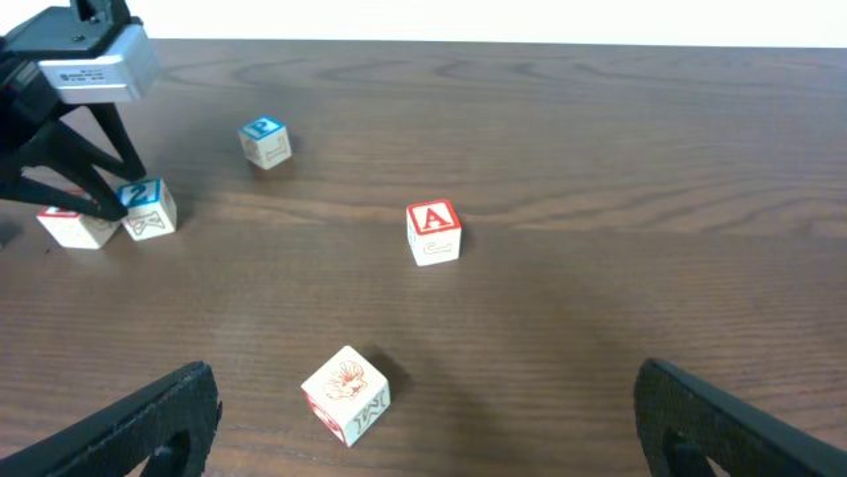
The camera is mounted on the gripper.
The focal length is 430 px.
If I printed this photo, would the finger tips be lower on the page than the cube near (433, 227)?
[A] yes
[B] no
A
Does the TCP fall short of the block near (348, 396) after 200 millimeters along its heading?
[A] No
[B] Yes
A
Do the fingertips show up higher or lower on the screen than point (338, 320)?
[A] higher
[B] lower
B
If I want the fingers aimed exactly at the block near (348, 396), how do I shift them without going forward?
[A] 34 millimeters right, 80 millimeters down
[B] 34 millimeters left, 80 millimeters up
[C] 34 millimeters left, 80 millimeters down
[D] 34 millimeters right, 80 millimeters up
C
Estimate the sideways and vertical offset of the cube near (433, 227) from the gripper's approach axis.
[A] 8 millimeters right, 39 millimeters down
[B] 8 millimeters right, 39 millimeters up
A
